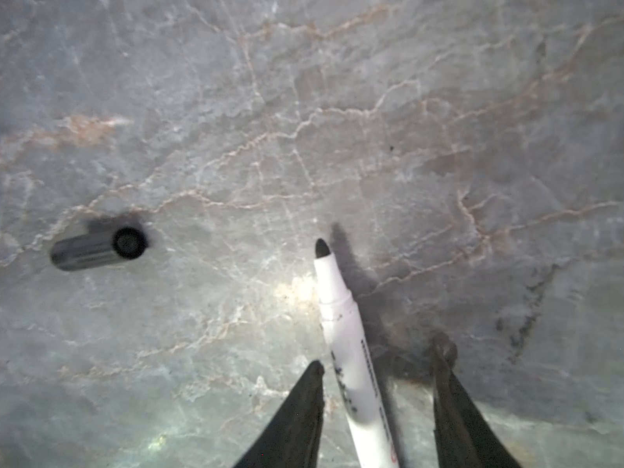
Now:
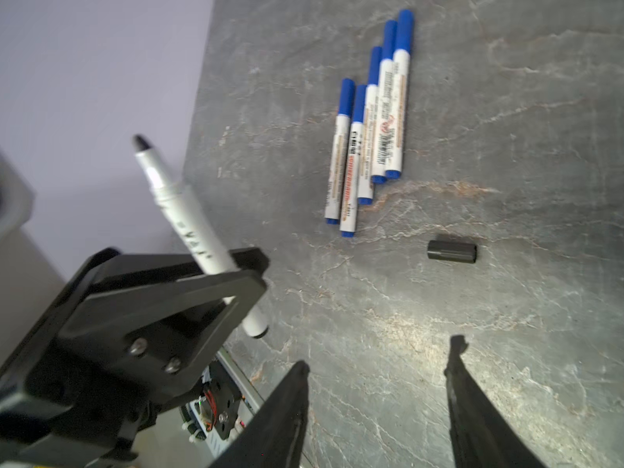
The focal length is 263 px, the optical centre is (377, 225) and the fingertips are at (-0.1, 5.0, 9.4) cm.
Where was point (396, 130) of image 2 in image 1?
out of view
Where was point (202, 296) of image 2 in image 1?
out of view
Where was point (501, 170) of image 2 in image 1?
[116, 78]
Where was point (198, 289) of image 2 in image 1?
out of view
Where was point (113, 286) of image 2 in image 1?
out of view
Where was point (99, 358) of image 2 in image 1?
out of view
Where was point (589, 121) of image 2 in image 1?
out of view
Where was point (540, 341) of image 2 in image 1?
[260, 338]
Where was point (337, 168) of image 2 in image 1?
out of view
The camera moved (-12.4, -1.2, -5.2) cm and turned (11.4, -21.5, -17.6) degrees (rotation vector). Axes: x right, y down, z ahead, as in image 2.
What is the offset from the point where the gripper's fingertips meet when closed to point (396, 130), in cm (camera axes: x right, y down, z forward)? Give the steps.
Match in image 1: out of view, so can't triangulate
Depth by eye ≈ 22.3 cm
Right of the camera ≈ 1.6 cm
Down from the camera ≈ -7.5 cm
From the fingertips = (right, down, depth) - fingertips = (1.6, -7.5, 22.3) - (-0.1, 5.0, 9.4) = (1.7, -12.5, 12.9) cm
Between the fingers? no
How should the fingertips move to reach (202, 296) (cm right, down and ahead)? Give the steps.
Match in image 1: out of view, so can't triangulate
Depth by eye ≈ 13.4 cm
Right of the camera ≈ -8.9 cm
Down from the camera ≈ 3.4 cm
From the fingertips = (right, down, depth) - fingertips = (-8.9, 3.4, 13.4) - (-0.1, 5.0, 9.4) = (-8.8, -1.6, 4.0) cm
Between the fingers? no
